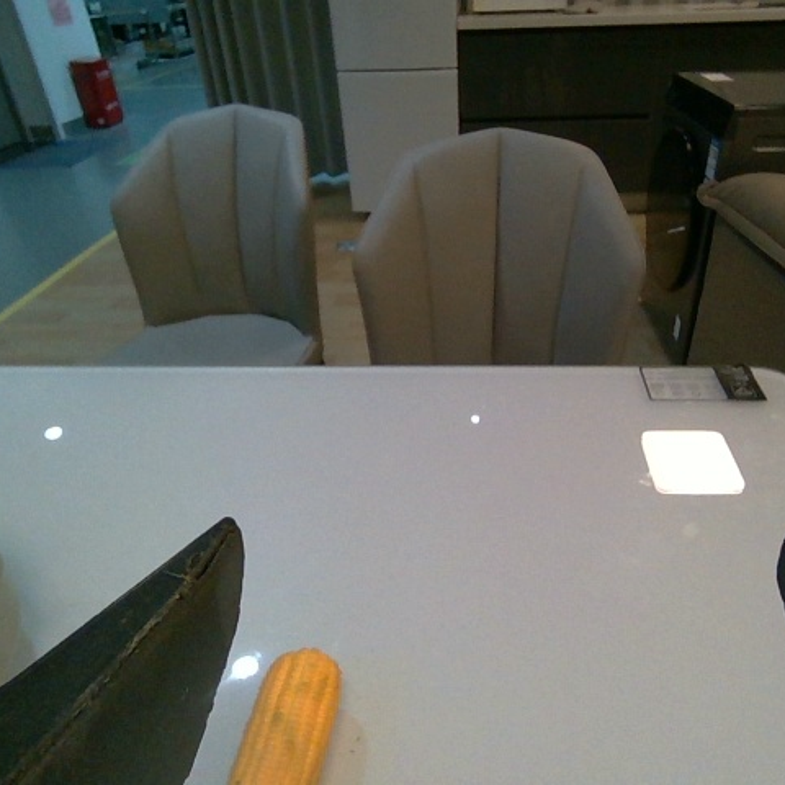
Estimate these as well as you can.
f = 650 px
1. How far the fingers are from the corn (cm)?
33.5
